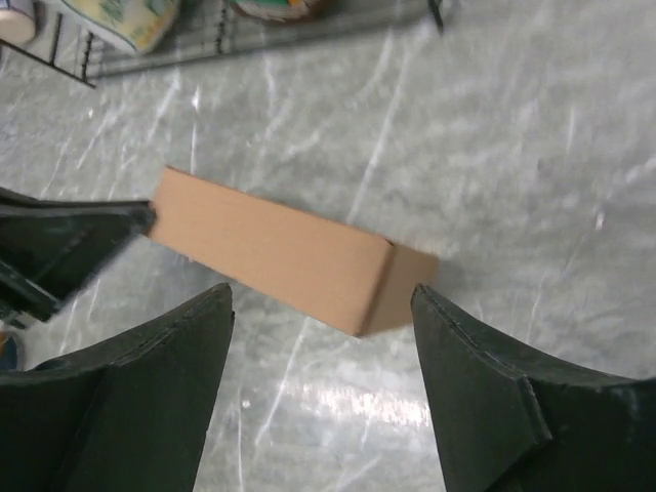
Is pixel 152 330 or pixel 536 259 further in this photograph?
pixel 536 259

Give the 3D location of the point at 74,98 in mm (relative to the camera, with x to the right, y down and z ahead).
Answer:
(-332, -184, 508)

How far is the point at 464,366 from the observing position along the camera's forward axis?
0.088 metres

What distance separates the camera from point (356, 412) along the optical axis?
291 millimetres

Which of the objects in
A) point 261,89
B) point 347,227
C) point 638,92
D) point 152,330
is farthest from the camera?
point 261,89

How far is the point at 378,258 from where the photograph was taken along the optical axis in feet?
0.652

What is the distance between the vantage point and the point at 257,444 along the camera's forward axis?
1.069 feet

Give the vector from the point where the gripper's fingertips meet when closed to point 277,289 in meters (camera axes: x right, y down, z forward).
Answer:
(-0.026, 0.006, 0.070)

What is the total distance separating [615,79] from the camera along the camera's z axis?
243 mm

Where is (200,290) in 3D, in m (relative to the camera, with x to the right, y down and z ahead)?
(-0.125, 0.043, 0.373)

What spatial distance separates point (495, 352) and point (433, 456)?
0.217 meters

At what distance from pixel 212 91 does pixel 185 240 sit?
0.204m

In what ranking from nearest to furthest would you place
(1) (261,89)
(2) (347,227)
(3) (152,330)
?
1. (3) (152,330)
2. (2) (347,227)
3. (1) (261,89)

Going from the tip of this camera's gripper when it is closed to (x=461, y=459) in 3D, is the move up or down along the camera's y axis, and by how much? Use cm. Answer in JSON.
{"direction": "down", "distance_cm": 3.0}

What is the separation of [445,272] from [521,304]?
0.168 feet

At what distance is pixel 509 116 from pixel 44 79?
1.972 feet

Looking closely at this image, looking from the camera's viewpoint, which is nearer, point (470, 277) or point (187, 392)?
point (187, 392)

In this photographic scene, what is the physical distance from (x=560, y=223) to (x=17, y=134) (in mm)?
680

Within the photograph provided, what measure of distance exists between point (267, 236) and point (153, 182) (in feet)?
0.821

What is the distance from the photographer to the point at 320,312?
0.676 feet

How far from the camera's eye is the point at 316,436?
30.3cm

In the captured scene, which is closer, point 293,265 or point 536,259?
point 293,265

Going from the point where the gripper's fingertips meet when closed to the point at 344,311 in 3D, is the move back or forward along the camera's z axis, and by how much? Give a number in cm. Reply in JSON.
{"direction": "forward", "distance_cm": 5.1}

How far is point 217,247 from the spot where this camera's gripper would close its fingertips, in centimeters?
11.7

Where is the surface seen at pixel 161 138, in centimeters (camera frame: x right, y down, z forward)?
(-18.3, -11.0, 42.2)

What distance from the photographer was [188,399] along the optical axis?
0.104 m

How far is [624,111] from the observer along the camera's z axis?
0.239m
